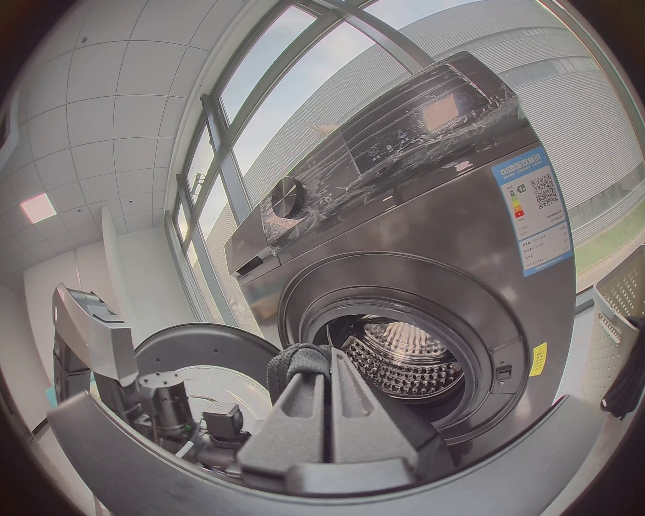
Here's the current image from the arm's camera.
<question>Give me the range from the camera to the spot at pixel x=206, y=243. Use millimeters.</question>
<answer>2343 millimeters</answer>
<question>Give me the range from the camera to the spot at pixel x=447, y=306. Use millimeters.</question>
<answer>173 millimeters</answer>
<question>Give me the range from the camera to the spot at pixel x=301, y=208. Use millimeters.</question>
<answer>235 millimeters</answer>
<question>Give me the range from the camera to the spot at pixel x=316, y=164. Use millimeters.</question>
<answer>215 millimeters</answer>
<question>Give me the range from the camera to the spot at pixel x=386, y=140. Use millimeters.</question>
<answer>154 millimeters</answer>
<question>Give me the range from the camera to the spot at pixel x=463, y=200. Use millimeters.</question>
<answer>133 millimeters</answer>
